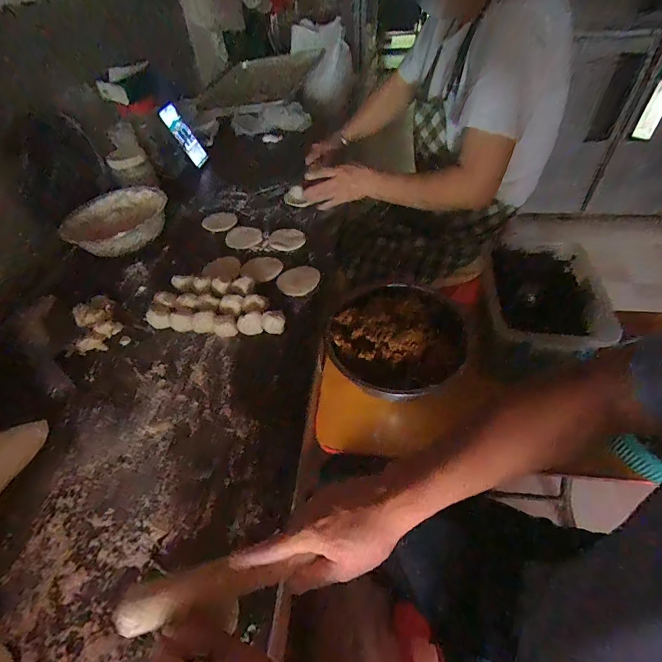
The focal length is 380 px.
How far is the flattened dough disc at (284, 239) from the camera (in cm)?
80.5
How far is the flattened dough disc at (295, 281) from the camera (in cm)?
71.1
